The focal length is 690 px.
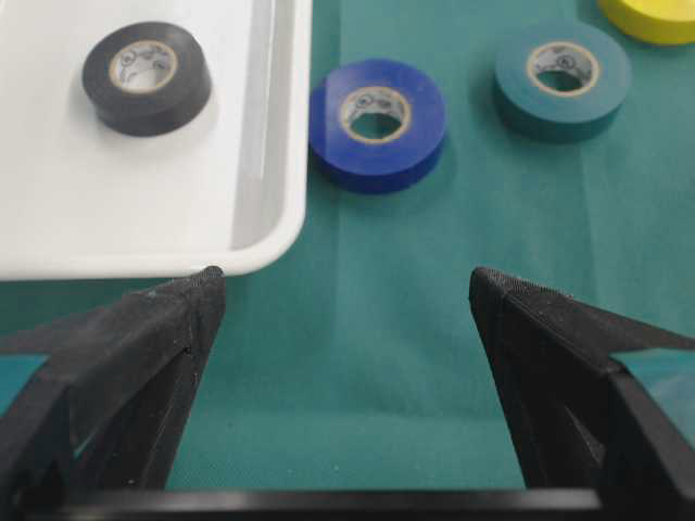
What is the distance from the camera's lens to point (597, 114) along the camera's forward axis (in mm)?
350

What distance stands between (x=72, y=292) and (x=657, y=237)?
11.36 inches

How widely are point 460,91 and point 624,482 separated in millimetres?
317

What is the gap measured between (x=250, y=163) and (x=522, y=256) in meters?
0.149

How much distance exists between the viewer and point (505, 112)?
369mm

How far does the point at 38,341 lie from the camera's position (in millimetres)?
106

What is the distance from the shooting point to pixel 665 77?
381mm

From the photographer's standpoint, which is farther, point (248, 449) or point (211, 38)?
point (211, 38)

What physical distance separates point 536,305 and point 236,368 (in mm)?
212

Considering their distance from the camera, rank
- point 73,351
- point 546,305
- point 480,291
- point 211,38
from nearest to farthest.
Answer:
point 73,351 < point 546,305 < point 480,291 < point 211,38

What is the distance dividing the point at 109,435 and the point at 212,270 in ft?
0.151

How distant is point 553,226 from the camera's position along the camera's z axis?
343mm

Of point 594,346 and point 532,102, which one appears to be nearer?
point 594,346

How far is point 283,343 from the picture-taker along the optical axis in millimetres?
323

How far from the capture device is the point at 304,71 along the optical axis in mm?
344

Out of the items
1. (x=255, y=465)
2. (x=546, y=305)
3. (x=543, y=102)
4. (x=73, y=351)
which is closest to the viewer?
(x=73, y=351)

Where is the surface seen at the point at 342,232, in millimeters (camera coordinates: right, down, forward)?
(3, -11, 348)

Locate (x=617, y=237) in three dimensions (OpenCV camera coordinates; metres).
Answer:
(0.137, -0.009, 0.338)

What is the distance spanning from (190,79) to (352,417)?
19.8cm

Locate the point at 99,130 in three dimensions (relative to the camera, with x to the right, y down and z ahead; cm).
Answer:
(-13.2, -6.9, 38.3)

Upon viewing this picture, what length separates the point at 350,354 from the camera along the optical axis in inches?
12.53

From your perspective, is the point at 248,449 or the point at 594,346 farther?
the point at 248,449

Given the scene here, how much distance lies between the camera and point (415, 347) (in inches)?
12.52
